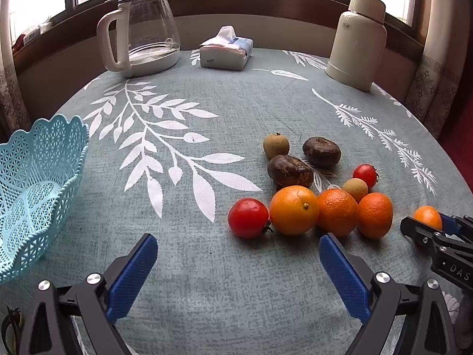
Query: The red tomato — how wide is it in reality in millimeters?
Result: 30
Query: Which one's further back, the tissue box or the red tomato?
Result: tissue box
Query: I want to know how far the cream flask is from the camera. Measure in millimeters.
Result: 312
